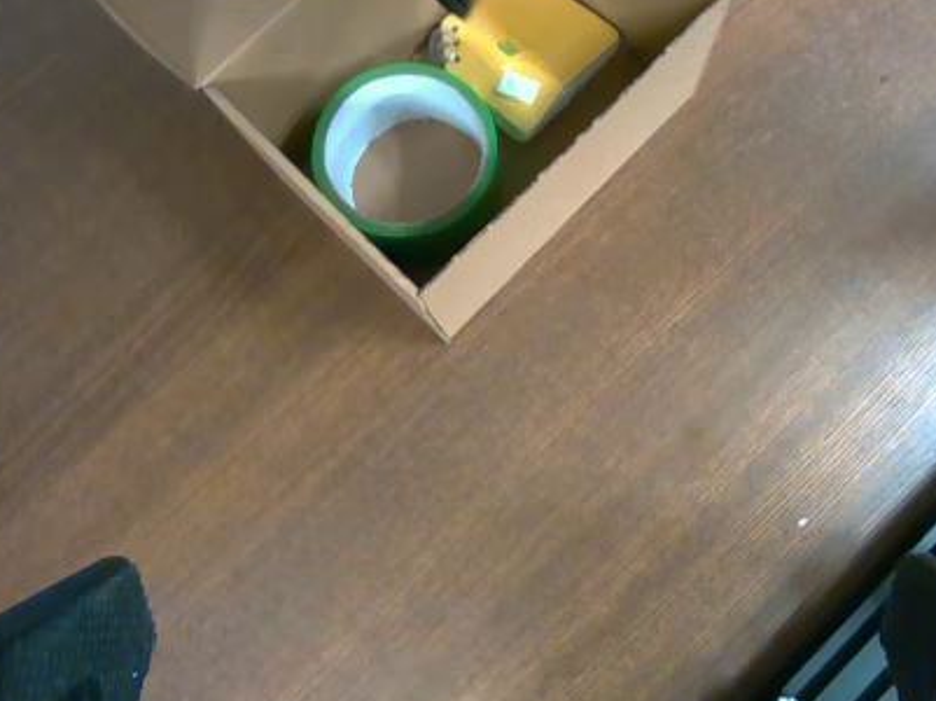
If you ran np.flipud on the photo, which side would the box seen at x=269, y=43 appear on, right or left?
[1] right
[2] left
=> 2
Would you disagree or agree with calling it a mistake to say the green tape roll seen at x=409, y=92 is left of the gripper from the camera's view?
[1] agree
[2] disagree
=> 2
